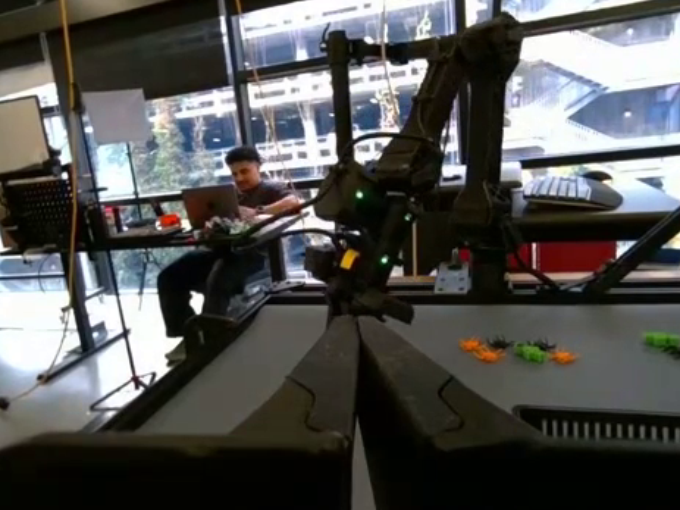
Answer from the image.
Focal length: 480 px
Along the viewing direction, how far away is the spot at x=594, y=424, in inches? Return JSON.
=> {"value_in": 14.0}
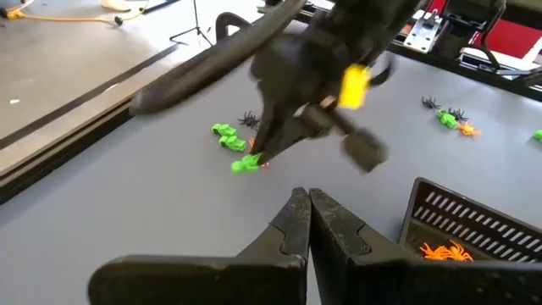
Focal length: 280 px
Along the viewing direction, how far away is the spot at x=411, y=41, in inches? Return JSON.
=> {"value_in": 22.9}
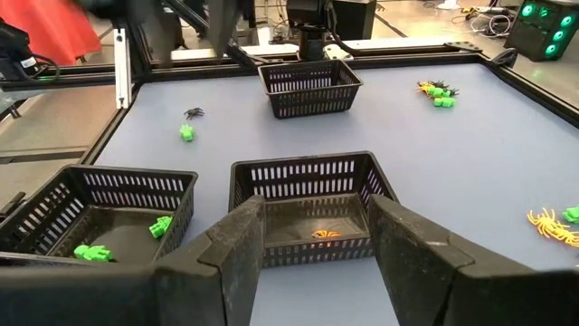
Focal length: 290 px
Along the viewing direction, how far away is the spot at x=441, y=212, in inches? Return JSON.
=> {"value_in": 12.8}
